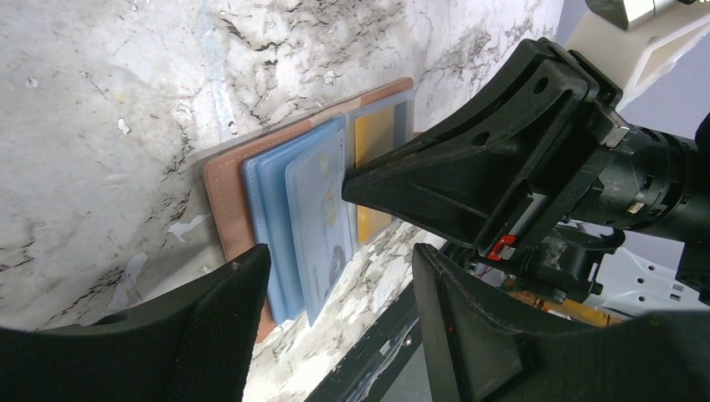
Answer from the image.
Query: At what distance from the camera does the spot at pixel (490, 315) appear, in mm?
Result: 76
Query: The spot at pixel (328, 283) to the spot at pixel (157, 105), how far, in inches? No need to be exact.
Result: 5
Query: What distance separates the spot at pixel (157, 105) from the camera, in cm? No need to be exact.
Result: 12
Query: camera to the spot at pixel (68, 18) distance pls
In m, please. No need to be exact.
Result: 0.10
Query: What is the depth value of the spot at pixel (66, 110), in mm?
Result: 101
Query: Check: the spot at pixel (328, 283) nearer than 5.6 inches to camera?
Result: no
